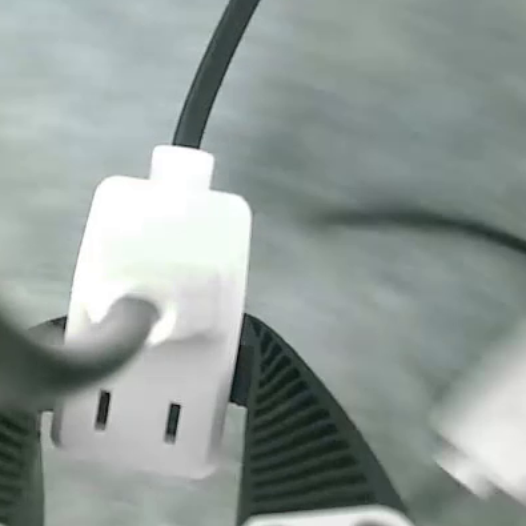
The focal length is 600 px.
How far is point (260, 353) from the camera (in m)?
0.12
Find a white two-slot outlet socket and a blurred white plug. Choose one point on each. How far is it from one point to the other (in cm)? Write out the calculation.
White two-slot outlet socket: pixel (167, 253), depth ≈ 11.0 cm
Blurred white plug: pixel (510, 430), depth ≈ 18.0 cm
Gap across the image ≈ 11.5 cm
Depth gap = 18.0 - 11.0 = 7.0 cm
Distance = √(gap across the image² + depth gap²) = √(11.5² + 7.0²) = 13.5 cm
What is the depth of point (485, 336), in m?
0.20
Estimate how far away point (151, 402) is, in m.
0.11
